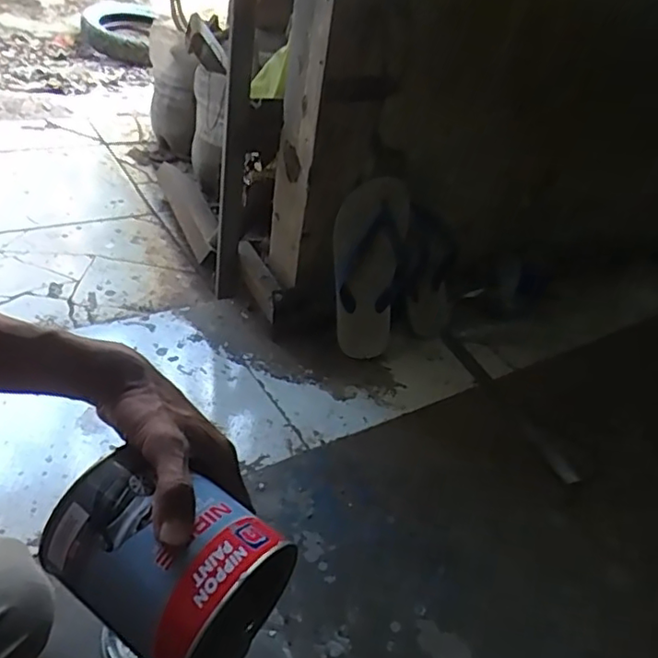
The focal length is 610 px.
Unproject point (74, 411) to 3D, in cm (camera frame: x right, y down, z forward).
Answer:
(-32.3, 10.5, 77.1)

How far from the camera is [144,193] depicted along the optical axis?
4.409 feet

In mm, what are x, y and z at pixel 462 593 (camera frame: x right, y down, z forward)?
(143, 284, 653)

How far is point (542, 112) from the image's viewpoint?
42.23 inches

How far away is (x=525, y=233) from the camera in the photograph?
3.615ft

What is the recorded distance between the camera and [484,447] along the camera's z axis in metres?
0.833

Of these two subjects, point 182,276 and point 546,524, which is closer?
point 546,524

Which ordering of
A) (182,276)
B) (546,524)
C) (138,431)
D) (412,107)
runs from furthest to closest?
(182,276) → (412,107) → (546,524) → (138,431)

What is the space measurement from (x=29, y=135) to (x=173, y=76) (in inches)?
16.75

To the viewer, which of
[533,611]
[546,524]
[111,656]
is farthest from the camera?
[546,524]

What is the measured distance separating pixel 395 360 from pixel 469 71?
470 mm

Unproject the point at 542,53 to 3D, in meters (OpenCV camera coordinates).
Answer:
(0.332, -0.428, 0.945)

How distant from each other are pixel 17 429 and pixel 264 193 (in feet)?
1.803

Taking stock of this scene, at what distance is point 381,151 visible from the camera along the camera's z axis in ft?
2.894

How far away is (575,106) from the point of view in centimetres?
107.3

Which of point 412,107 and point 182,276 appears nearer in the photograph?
point 412,107

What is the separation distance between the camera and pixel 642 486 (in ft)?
2.592

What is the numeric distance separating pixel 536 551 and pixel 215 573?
1.608 ft

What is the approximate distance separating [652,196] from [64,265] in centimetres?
123.8

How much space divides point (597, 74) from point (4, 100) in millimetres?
1601

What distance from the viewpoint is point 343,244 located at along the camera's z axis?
2.862 feet

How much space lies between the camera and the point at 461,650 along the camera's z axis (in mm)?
607

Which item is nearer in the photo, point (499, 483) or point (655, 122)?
point (499, 483)
